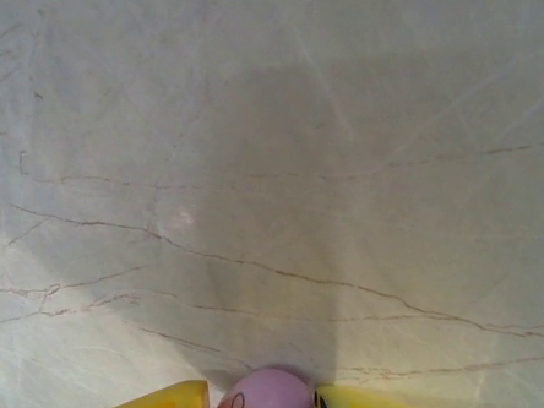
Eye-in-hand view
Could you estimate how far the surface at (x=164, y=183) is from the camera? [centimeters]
Its depth is about 7.6 cm.
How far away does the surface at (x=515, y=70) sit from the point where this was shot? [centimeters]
The camera is 5.6 cm from the surface at (x=515, y=70).
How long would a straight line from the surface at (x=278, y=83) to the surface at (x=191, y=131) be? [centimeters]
That's roughly 1.5 cm.
